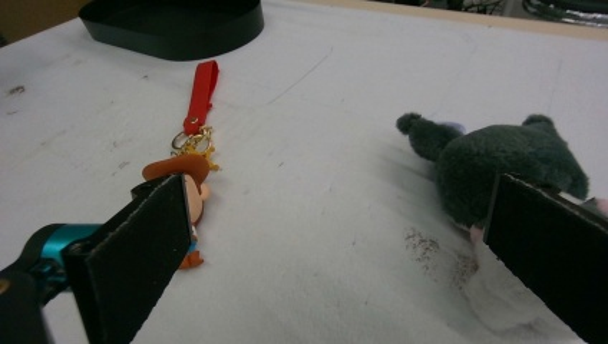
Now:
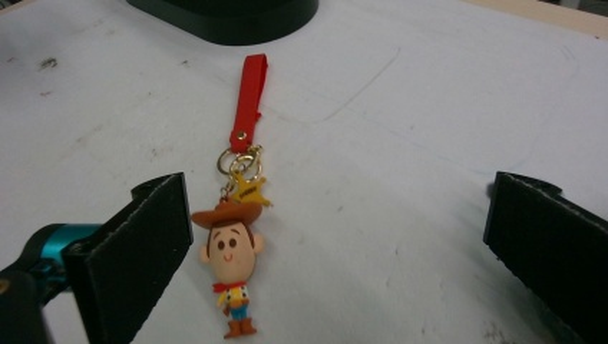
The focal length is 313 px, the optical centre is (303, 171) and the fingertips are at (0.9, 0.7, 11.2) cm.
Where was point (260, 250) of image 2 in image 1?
[207, 197]
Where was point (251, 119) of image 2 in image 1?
[203, 108]
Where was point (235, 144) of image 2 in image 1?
[188, 127]
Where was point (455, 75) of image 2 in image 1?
[378, 61]
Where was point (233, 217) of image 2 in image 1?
[181, 168]
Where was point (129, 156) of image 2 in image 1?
[91, 150]
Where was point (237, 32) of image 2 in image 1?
[191, 47]
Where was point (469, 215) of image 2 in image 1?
[391, 154]
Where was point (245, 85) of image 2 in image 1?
[197, 85]
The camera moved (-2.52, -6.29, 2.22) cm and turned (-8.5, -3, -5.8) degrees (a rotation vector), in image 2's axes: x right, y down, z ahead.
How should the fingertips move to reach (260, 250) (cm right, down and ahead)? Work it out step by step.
In image 1: (207, 197)
Lens distortion: small
With the camera's turn undone = (207, 197) rotated by (8.5, 3, 5.8) degrees = (225, 142)
Disparity in y = 142 - 250 = -108 px
Pixels from centre = 142 - 171 = -29 px
Depth = (focal length * move down - pixels from centre * move ahead) / disparity = (313 * (-6.29) - (-29) * 2.22) / (-108) = (-1968.77 - (-64.38)) / (-108) = -1904.39 / (-108) = 17.6 cm
Right of the camera = (x - centre x) * depth / focal length = (260 - 303) * 17.6 / 313 = -2.4 cm
Down from the camera = (y - centre y) * depth / focal length = (250 - 171) * 17.6 / 313 = 4.4 cm
From the fingertips = (right, down, depth) - fingertips = (-2.4, 4.4, 17.6) - (0.9, 0.7, 11.2) = (-3.3, 3.7, 6.4) cm
Would closing now pinch that exact spot? no
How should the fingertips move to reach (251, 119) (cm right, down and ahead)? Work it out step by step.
In image 1: (203, 108)
Lens distortion: small
With the camera's turn undone = (203, 108) rotated by (8.5, 3, 5.8) degrees = (226, 50)
Disparity in y = 50 - 119 = -69 px
Pixels from centre = 50 - 171 = -121 px
Depth = (focal length * move down - pixels from centre * move ahead) / disparity = (313 * (-6.29) - (-121) * 2.22) / (-69) = (-1968.77 - (-268.62)) / (-69) = -1700.15 / (-69) = 24.6 cm
Right of the camera = (x - centre x) * depth / focal length = (251 - 303) * 24.6 / 313 = -4.1 cm
Down from the camera = (y - centre y) * depth / focal length = (119 - 171) * 24.6 / 313 = -4.1 cm
From the fingertips = (right, down, depth) - fingertips = (-4.1, -4.1, 24.6) - (0.9, 0.7, 11.2) = (-5.0, -4.8, 13.4) cm
Would closing now pinch that exact spot? no
